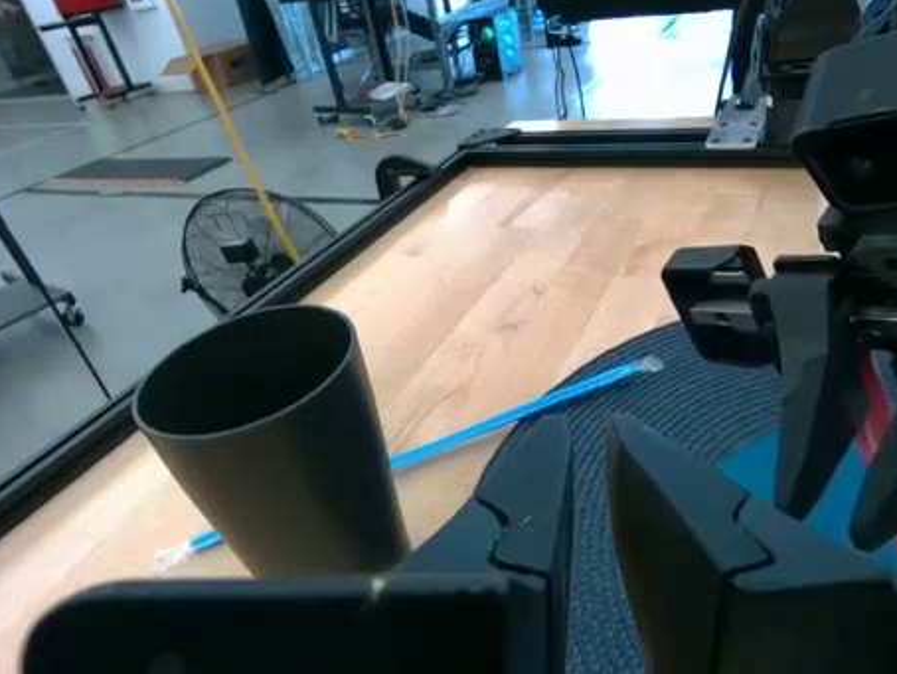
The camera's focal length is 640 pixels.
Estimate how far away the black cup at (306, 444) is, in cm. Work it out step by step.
Actual size ≈ 6.8 cm
Endpoints: (175, 477), (380, 426)
Apparent size = √((380 − 175)² + (477 − 426)²) = 211 px
Depth = focal length × actual size ÷ apparent size = 640 × 6.8 ÷ 211 = 20.6 cm
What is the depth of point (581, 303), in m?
0.471
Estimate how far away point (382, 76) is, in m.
4.873
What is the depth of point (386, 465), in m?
0.252
